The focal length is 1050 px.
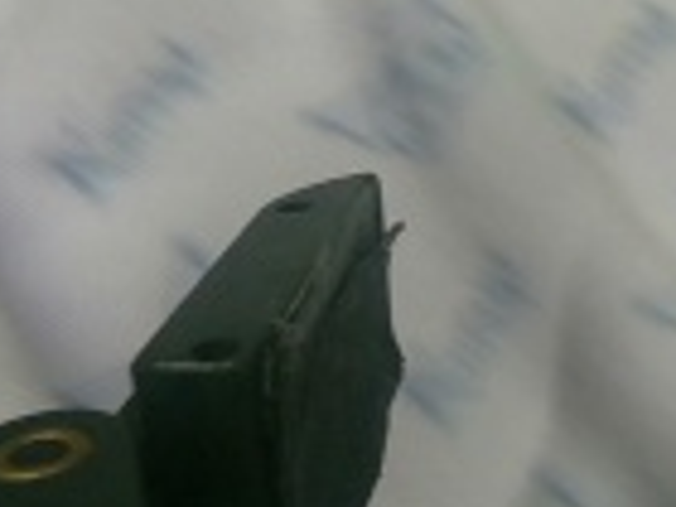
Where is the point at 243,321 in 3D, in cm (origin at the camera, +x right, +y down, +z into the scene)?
(-0.6, 0.5, 8.2)

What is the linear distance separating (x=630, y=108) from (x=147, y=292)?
0.080 meters

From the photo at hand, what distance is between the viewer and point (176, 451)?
0.079 meters

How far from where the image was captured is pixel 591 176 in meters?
0.162

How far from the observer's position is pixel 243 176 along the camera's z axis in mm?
175

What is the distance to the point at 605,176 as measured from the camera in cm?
16.1

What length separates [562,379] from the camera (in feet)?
0.497

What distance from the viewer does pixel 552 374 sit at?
152mm

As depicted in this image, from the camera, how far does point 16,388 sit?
0.545ft

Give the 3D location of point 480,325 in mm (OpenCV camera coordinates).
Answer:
(22, 11, 157)

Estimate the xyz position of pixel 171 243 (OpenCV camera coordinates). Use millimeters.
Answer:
(-24, -1, 172)

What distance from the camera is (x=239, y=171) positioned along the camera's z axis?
175 millimetres

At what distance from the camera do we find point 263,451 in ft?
0.253
